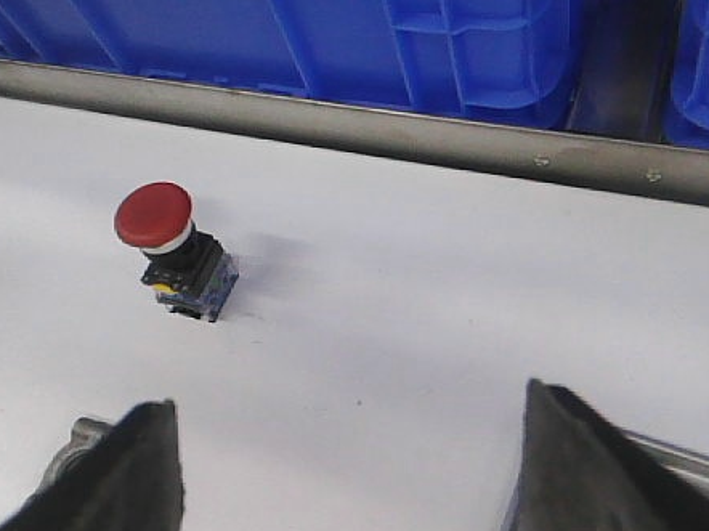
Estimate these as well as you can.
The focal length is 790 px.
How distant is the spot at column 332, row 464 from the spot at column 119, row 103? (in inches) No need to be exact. Roughly 12 in in a straight line.
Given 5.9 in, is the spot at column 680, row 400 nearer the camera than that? no
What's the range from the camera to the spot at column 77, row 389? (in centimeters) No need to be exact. Approximately 42 cm.
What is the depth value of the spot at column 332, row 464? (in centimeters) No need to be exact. Its depth is about 37 cm.
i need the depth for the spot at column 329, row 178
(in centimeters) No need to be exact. I'd say 47 cm.
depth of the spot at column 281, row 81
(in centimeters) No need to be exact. Looks like 47 cm.
